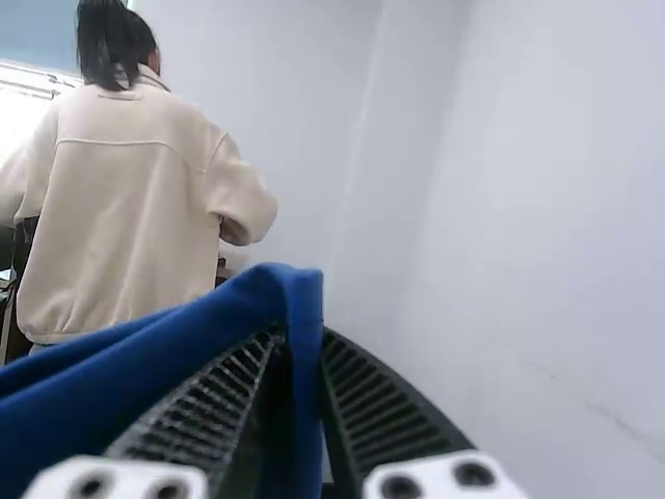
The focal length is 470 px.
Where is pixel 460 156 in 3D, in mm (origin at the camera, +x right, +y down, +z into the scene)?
(344, -224, 1216)

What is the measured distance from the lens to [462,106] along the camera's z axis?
1243 mm

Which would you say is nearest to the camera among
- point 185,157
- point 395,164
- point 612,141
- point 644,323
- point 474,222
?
point 644,323

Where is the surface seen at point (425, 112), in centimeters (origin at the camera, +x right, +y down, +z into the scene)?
(29.4, -39.0, 140.9)

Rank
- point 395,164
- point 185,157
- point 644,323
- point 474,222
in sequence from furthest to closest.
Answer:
point 395,164
point 474,222
point 185,157
point 644,323

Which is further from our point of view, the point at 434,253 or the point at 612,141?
the point at 434,253

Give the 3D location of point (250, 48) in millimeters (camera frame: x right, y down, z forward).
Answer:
(-255, -655, 1589)

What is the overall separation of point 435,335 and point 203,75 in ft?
3.694

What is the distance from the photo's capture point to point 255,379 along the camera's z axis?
10.5 cm

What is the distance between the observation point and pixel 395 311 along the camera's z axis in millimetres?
1443

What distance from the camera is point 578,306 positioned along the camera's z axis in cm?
77.9

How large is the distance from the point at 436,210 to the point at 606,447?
2.369 feet

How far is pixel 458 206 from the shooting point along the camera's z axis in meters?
1.181

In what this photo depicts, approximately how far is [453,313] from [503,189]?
1.040ft

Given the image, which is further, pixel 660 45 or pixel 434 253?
pixel 434 253

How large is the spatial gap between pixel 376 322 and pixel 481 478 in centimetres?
144.9

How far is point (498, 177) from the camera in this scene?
104.5 cm

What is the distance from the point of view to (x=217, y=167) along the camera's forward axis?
96.9cm

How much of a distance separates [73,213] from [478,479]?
96.6 cm

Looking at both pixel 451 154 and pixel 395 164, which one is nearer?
pixel 451 154

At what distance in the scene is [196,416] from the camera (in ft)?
0.301

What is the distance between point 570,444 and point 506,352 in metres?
0.212

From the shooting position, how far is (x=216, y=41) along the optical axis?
5.186 ft
